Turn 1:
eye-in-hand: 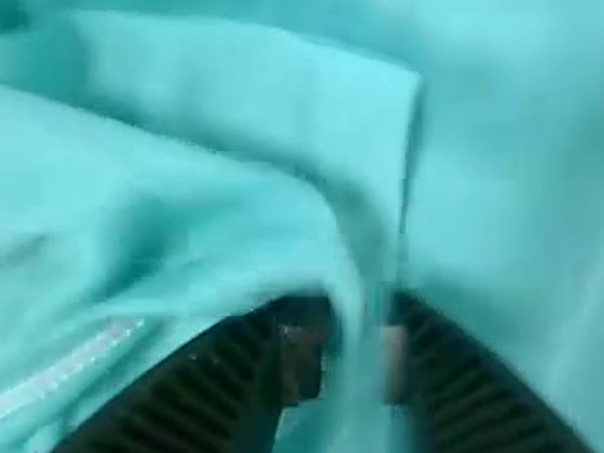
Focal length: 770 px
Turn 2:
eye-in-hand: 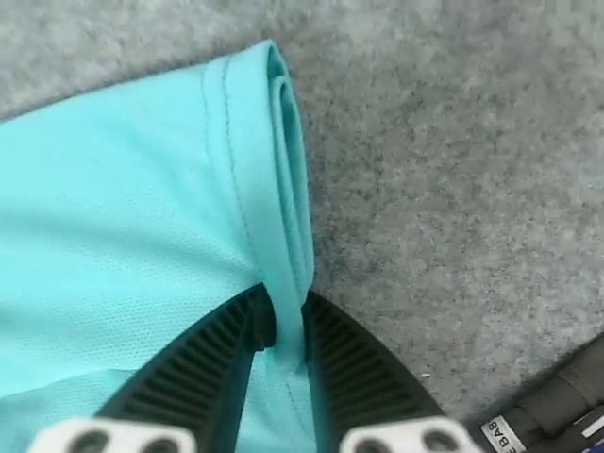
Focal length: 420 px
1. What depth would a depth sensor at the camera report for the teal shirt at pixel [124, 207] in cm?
around 13.2 cm
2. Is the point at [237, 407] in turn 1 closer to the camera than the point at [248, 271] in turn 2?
yes
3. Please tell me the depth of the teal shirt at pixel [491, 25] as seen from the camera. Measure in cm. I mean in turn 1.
around 12.6 cm
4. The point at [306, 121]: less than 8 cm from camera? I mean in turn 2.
no
